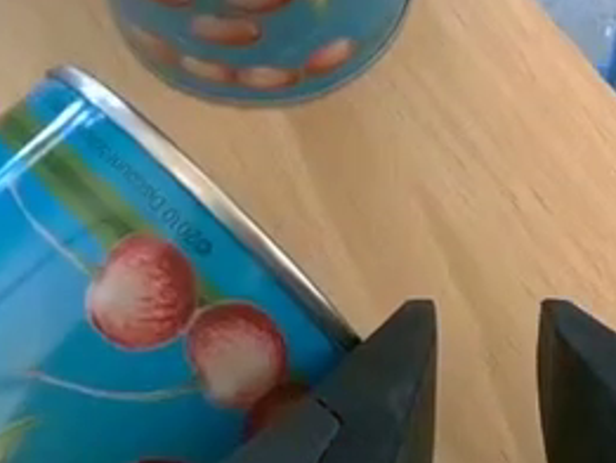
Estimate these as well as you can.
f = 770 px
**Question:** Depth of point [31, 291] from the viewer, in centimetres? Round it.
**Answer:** ~9 centimetres

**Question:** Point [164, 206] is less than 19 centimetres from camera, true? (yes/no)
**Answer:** yes

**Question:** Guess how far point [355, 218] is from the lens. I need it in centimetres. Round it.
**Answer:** ~15 centimetres

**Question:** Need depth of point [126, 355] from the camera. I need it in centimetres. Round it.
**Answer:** ~9 centimetres

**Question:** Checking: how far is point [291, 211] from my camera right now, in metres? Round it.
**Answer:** ~0.16 metres

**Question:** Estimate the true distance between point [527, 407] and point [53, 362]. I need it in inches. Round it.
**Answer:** ~3 inches

